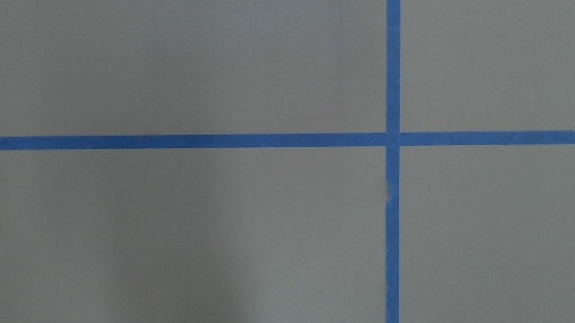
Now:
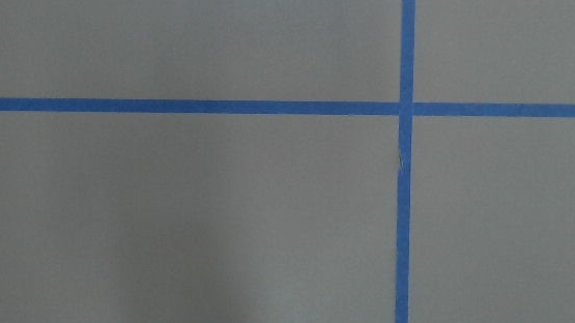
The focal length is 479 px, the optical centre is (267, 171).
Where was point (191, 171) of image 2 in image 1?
[174, 207]
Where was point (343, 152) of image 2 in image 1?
[329, 185]
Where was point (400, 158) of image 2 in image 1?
[388, 190]
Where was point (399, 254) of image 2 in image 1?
[388, 287]
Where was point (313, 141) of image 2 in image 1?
[298, 174]
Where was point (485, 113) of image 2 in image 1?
[474, 141]
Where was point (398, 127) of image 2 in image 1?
[385, 158]
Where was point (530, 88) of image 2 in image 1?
[521, 115]
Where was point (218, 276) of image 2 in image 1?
[205, 313]
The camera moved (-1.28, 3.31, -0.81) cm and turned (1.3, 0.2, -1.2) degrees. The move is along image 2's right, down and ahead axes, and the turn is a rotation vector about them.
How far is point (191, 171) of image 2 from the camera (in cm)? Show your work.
Same point in image 1: (174, 207)
Lens distortion: small
Corrected for the turn = (174, 207) rotated by (-1.3, -0.2, 1.2) degrees = (171, 216)
Shift in y = 216 - 171 = 45 px
Pixels from centre = 216 - 171 = 45 px
Depth = (focal length · move down - pixels from centre · move ahead) / shift = (479 · 3.31 - 45 · (-0.81)) / 45 = (1585.49 - (-36.45)) / 45 = 1621.94 / 45 = 36.0 cm
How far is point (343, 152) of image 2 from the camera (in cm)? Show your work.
Same point in image 1: (329, 185)
Lens distortion: small
Corrected for the turn = (329, 185) rotated by (-1.3, -0.2, 1.2) degrees = (327, 197)
Shift in y = 197 - 152 = 45 px
Pixels from centre = 197 - 171 = 26 px
Depth = (focal length · move down - pixels from centre · move ahead) / shift = (479 · 3.31 - 26 · (-0.81)) / 45 = (1585.49 - (-21.06)) / 45 = 1606.55 / 45 = 35.7 cm
